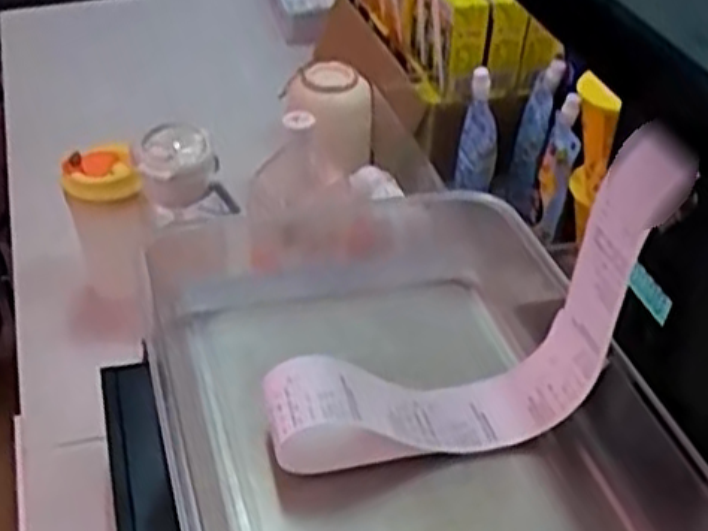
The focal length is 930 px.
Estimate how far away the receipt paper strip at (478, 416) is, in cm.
53.1
